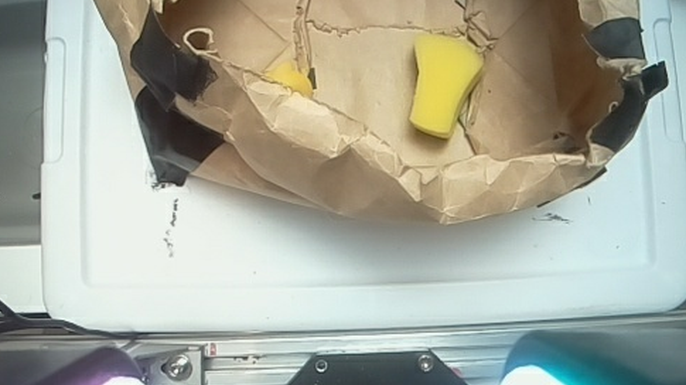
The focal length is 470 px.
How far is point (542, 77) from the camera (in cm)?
29.0
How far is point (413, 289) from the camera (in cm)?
28.8
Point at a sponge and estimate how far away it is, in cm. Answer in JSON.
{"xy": [444, 85], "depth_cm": 26.9}
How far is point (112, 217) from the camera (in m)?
0.30
